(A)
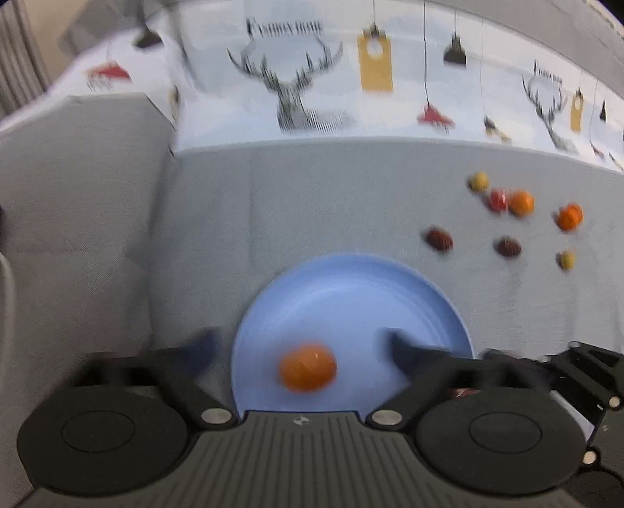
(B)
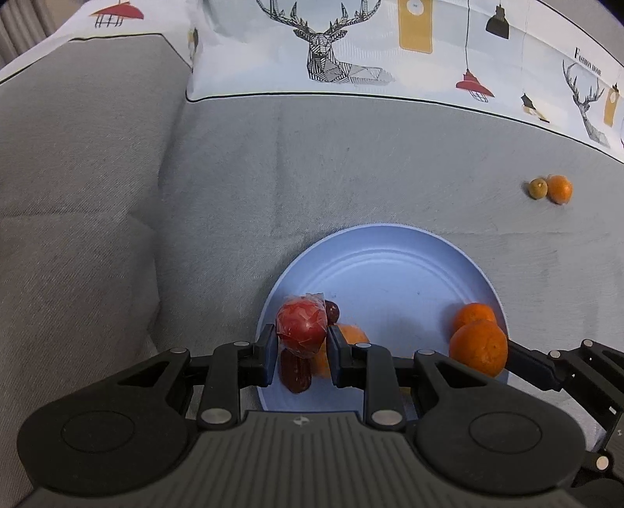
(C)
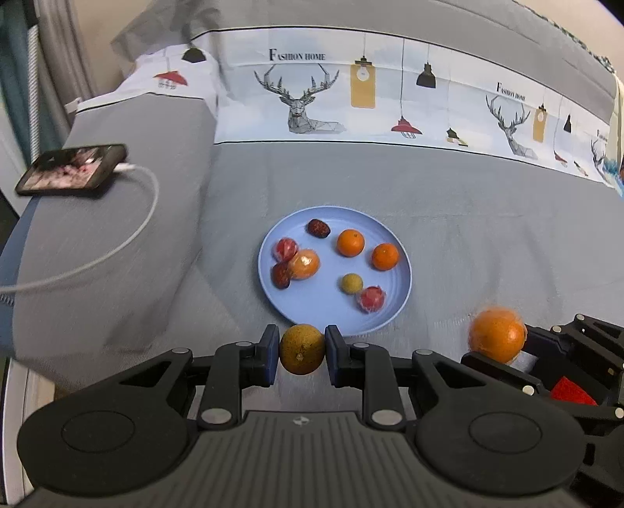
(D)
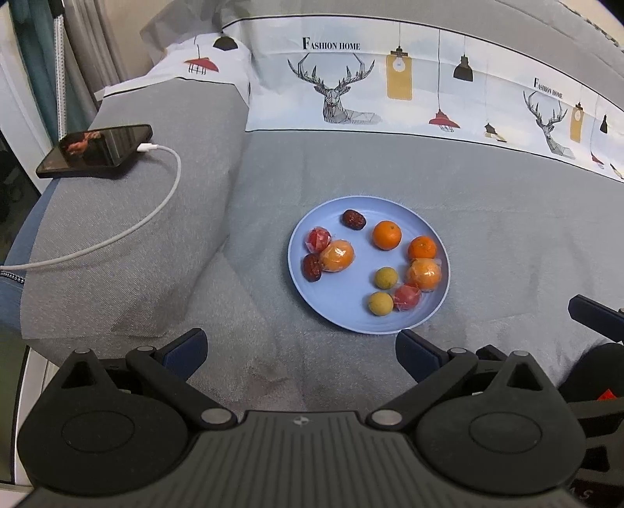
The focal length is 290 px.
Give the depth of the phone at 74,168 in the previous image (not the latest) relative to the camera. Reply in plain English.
The range from the camera to the phone at 74,168 in the previous image (not the latest) is 23.5 centimeters.
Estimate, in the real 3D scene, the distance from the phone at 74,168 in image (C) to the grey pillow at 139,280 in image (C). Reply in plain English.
The segment joining the phone at 74,168 in image (C) and the grey pillow at 139,280 in image (C) has a length of 16.2 centimeters.
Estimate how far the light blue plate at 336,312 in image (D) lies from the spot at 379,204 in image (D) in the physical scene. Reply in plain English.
The actual distance between the spot at 379,204 in image (D) and the light blue plate at 336,312 in image (D) is close to 16.6 centimeters.
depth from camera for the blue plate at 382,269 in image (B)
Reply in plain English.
The estimated depth of the blue plate at 382,269 in image (B) from the camera is 22.3 centimeters.
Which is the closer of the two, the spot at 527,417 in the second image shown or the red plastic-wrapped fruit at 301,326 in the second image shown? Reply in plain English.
Of the spot at 527,417 in the second image shown and the red plastic-wrapped fruit at 301,326 in the second image shown, nearest the camera position is the spot at 527,417 in the second image shown.
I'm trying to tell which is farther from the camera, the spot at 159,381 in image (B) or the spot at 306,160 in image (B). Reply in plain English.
Checking the spot at 159,381 in image (B) against the spot at 306,160 in image (B), the farther from the camera turns out to be the spot at 306,160 in image (B).
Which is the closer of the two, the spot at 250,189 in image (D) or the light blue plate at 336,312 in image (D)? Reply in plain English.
Between the spot at 250,189 in image (D) and the light blue plate at 336,312 in image (D), the one that comes first in depth is the light blue plate at 336,312 in image (D).
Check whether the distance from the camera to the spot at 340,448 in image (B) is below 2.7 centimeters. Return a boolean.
False
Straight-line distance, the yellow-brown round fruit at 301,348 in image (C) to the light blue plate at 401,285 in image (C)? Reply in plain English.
Going straight from the yellow-brown round fruit at 301,348 in image (C) to the light blue plate at 401,285 in image (C) covers 26.6 centimeters.
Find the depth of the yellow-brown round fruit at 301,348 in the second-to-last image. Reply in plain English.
The distance between the camera and the yellow-brown round fruit at 301,348 in the second-to-last image comes out to 12.7 centimeters.
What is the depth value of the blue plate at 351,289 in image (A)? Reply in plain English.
Relative to the camera, the blue plate at 351,289 in image (A) sits at a depth of 25.7 centimeters.
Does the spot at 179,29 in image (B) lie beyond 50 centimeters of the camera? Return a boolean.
False
